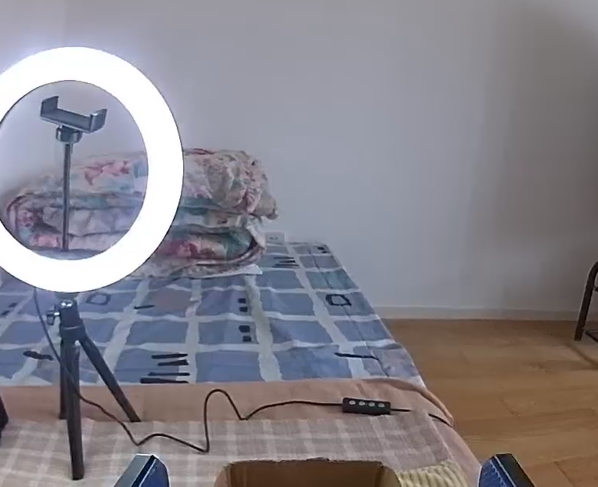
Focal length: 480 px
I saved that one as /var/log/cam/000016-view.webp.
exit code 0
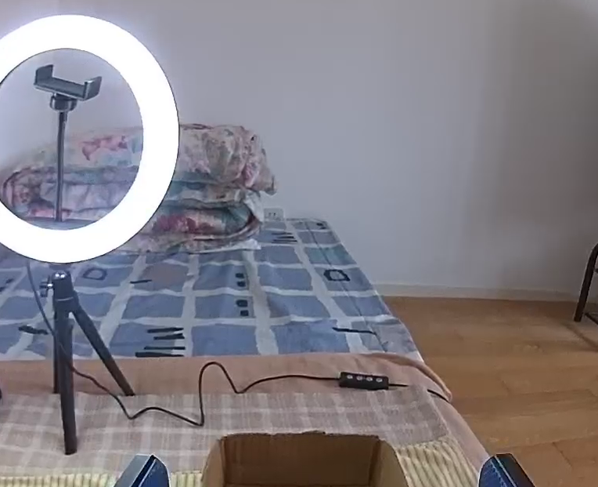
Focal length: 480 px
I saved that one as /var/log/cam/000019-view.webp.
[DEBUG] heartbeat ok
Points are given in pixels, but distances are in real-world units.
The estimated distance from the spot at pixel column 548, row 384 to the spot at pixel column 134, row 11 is 1.86 m.
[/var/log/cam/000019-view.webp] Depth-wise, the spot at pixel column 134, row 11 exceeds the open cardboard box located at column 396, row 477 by 1.14 m.
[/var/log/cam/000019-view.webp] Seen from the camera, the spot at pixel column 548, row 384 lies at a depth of 1.29 m.
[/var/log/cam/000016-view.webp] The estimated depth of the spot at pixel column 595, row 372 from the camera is 1.48 m.
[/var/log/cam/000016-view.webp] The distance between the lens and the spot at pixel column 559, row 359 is 1.59 m.
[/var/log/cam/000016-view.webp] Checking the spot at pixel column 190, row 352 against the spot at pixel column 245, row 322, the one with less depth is the spot at pixel column 190, row 352.
